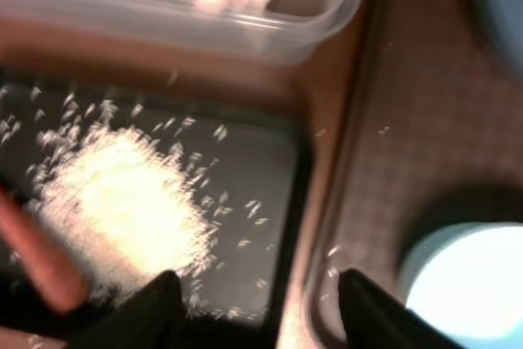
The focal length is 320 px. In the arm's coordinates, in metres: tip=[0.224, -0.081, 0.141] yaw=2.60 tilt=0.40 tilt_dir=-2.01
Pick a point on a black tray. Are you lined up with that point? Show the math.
Black tray: pixel (246, 166)
Spot straight below the gripper: (263, 207)
Gap right in the picture ~ -0.014 m
Gap up in the picture ~ 0.031 m
Picture right, in the arm's axes = (cos(yaw), sin(yaw)) = (cos(2.60), sin(2.60)) = (-0.857, 0.516)
Picture up, in the arm's axes = (-sin(yaw), cos(yaw)) = (-0.516, -0.857)
Move = gap right * picture right + gap up * picture up = -0.014 * (-0.857, 0.516) + 0.031 * (-0.516, -0.857) = (-0.004, -0.034) m
Target = tip + move = (0.224, -0.081) + (-0.004, -0.034) = (0.220, -0.115) m
Distance to move = sqrt((-0.004)**2 + (-0.034)**2) = 0.034 m
Lined up (within 0.02 m)? 0.034 >= 0.02, so no
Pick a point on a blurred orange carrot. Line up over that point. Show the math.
Blurred orange carrot: pixel (28, 253)
Spot straight below the gripper: (263, 207)
Gap right in the picture ~ -0.180 m
Gap up in the picture ~ -0.037 m
Picture right, in the arm's axes = (cos(yaw), sin(yaw)) = (cos(2.60), sin(2.60)) = (-0.857, 0.516)
Picture up, in the arm's axes = (-sin(yaw), cos(yaw)) = (-0.516, -0.857)
Move = gap right * picture right + gap up * picture up = -0.180 * (-0.857, 0.516) + (-0.037) * (-0.516, -0.857) = (0.173, -0.061) m
Target = tip + move = (0.224, -0.081) + (0.173, -0.061) = (0.397, -0.142) m
Distance to move = sqrt(0.173**2 + (-0.061)**2) = 0.183 m
Lined up before moving (within 0.02 m)? 0.183 >= 0.02, so no
